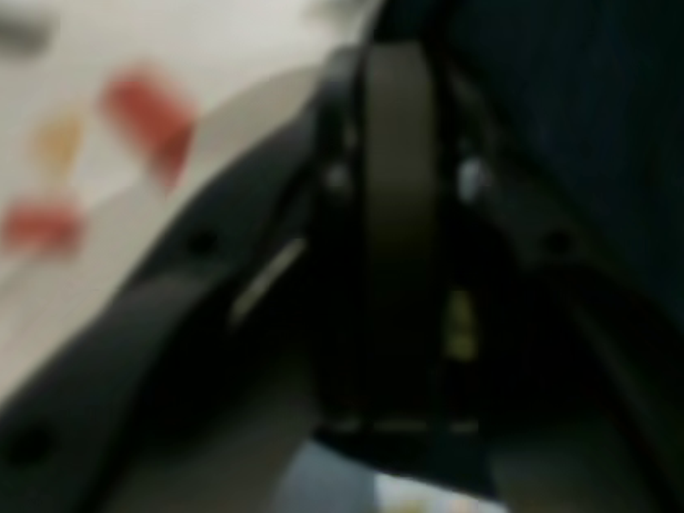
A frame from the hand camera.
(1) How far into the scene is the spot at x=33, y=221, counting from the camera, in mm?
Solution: Estimated at 112 mm.
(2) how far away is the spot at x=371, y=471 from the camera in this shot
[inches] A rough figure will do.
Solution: The camera is 5 in from the spot at x=371, y=471.
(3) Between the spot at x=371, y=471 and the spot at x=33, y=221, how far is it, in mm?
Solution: Best guess: 54 mm.
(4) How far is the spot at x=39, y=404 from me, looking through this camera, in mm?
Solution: Depth: 72 mm.
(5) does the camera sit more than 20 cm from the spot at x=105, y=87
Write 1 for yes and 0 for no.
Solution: 0
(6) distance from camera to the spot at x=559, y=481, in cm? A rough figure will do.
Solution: The depth is 8 cm.
